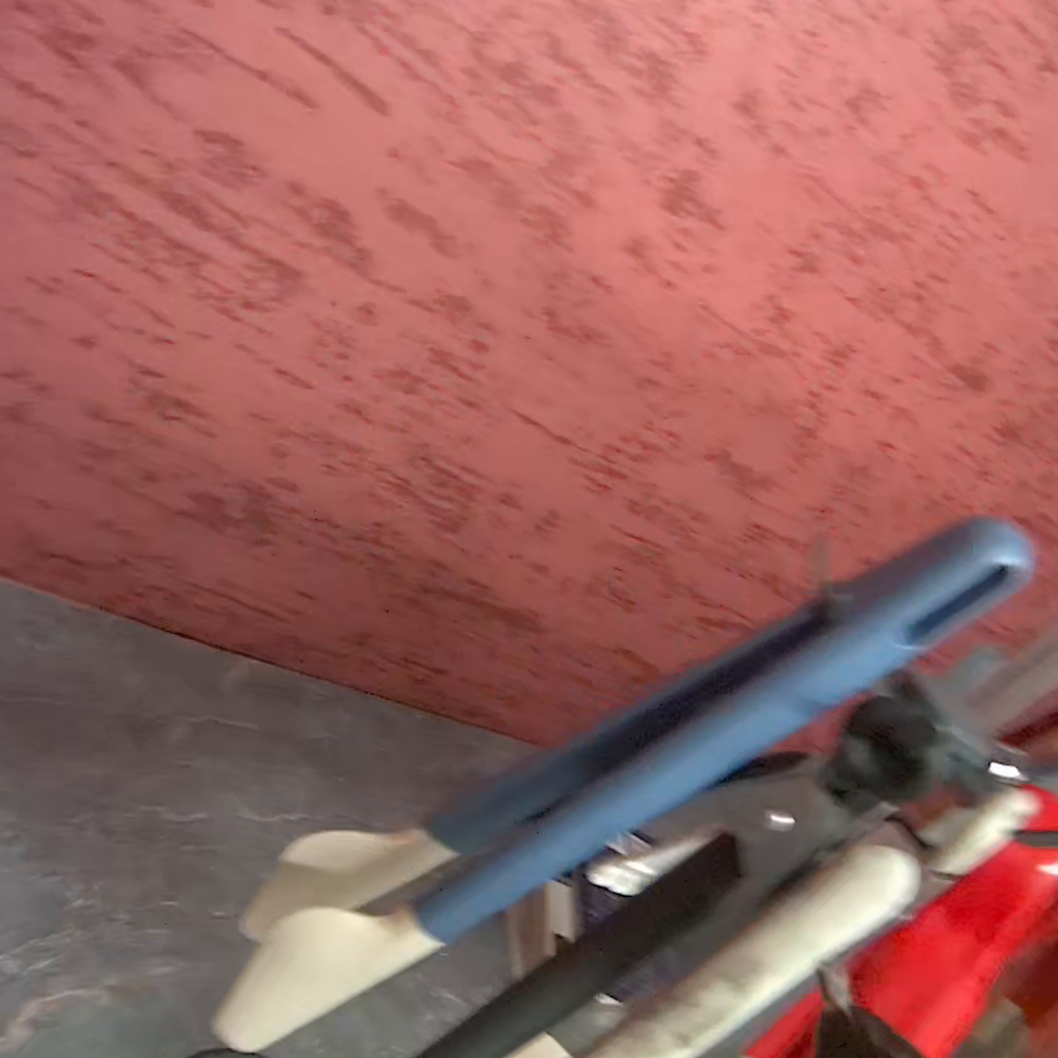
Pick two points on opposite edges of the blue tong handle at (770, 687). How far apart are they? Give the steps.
True size ≈ 17.3 cm
Endpoints: (434, 889), (1023, 536)
Apparent size = √((1023 - 434)² + (889 - 536)²) = 687 px
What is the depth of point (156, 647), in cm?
62.8
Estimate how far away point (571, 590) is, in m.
0.695
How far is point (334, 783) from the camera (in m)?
0.644
